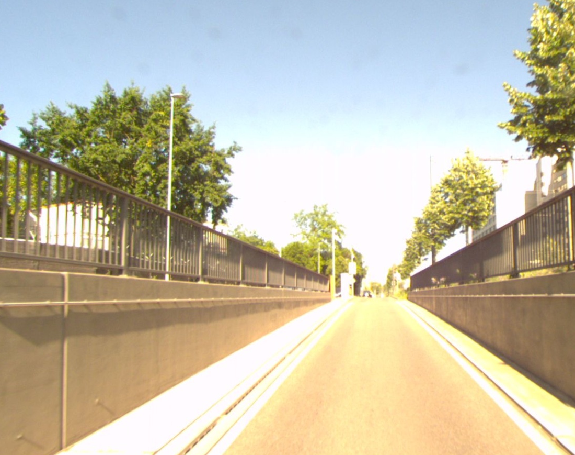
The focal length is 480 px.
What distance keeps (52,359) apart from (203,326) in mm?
3495

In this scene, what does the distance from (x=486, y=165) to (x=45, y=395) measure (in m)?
17.2

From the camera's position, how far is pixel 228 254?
9966mm

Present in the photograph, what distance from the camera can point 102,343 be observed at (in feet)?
16.7

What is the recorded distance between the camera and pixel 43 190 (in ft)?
15.7

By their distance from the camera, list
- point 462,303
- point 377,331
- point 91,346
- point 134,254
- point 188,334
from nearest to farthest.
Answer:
point 91,346 → point 134,254 → point 188,334 → point 462,303 → point 377,331

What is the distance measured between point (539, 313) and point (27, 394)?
547 cm

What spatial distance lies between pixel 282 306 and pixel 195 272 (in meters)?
6.12

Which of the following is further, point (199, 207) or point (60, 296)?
point (199, 207)

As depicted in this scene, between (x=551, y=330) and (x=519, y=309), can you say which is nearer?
(x=551, y=330)

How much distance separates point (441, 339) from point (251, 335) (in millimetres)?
4358

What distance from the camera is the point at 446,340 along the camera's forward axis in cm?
998

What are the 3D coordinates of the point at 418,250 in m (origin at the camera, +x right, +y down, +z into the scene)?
(10.73, 1.80, 37.06)

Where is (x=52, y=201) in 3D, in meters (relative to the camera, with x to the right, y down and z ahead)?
(-2.12, -0.21, 4.95)

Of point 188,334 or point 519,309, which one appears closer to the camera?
point 519,309

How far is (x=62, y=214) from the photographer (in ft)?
16.5

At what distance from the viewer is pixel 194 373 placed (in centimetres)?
736

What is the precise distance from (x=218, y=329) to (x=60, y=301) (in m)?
4.17

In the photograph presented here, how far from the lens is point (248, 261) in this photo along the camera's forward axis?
11.5 metres

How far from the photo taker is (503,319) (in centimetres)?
734

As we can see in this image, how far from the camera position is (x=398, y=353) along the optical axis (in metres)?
9.09

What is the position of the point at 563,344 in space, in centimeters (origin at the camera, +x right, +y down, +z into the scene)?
(311, 130, 480)

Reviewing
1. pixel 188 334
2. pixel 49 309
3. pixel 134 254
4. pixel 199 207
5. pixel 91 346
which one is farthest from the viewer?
pixel 199 207
